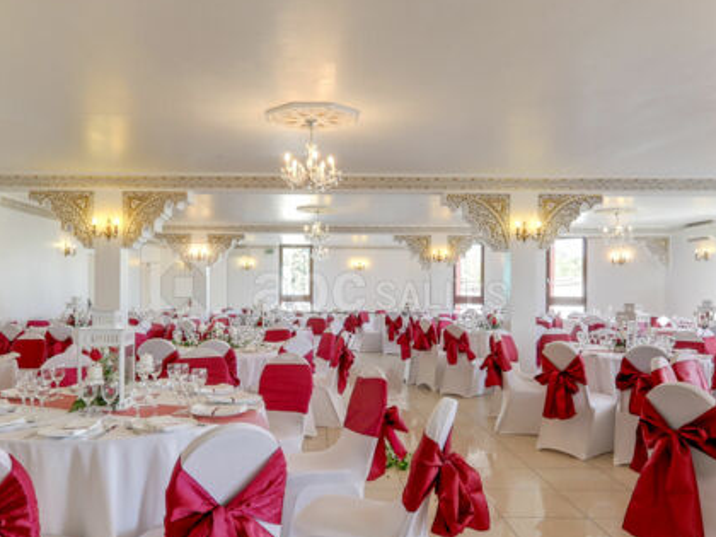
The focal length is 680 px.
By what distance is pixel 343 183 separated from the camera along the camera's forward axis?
914cm

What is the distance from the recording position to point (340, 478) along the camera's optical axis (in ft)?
10.4

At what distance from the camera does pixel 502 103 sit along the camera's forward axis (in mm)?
5719

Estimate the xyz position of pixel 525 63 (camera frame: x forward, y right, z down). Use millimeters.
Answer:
(4711, 1124, -1374)

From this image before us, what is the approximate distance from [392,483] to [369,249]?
14.4m

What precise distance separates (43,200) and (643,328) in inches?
330

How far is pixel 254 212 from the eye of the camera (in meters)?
13.7

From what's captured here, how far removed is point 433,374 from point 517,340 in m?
1.28

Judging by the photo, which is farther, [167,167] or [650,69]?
[167,167]

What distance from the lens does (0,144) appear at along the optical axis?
7.12 metres

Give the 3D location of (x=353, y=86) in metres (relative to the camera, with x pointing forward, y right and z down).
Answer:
(5.13, -0.04, -1.35)

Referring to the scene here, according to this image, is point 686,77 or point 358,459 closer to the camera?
point 358,459

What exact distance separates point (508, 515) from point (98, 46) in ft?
12.7

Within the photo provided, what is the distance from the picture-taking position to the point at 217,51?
4354 millimetres

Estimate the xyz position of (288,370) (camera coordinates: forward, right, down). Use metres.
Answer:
(4.27, -0.44, 0.65)

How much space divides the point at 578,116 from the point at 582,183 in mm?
3470

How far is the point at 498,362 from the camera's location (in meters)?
7.63

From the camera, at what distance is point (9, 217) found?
1118cm

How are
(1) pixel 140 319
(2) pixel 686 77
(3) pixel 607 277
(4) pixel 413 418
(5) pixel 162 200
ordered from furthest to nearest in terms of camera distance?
1. (3) pixel 607 277
2. (1) pixel 140 319
3. (5) pixel 162 200
4. (4) pixel 413 418
5. (2) pixel 686 77

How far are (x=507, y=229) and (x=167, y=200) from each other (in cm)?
464

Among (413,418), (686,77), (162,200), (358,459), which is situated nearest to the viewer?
(358,459)

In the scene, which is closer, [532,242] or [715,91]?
[715,91]

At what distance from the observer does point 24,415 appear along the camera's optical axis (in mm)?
3023
